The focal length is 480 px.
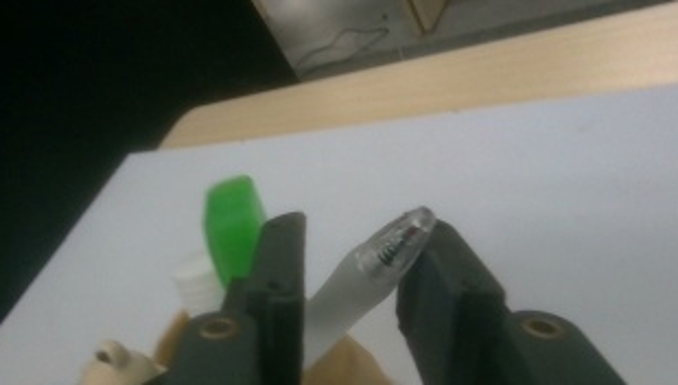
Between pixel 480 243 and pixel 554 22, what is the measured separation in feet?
4.69

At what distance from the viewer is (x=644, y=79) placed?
279 millimetres

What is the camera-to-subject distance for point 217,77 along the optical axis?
1.22 metres

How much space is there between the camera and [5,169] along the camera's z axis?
846 millimetres

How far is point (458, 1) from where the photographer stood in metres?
1.80

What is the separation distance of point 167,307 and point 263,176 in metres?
0.12

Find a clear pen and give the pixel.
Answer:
(361, 285)

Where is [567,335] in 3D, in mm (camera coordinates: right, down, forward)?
(33, 21, 69)

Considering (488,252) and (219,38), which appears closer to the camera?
(488,252)

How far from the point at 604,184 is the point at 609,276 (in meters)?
0.05

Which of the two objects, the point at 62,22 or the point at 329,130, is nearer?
the point at 329,130

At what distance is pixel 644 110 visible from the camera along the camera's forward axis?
240 mm

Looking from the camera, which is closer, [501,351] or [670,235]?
[501,351]

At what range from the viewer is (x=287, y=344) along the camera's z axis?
0.07m

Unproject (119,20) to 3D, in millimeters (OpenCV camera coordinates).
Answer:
(-474, -370, 1014)

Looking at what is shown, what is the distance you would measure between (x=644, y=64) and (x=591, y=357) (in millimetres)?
280

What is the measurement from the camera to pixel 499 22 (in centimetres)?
157.8

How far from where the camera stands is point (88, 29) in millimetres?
966
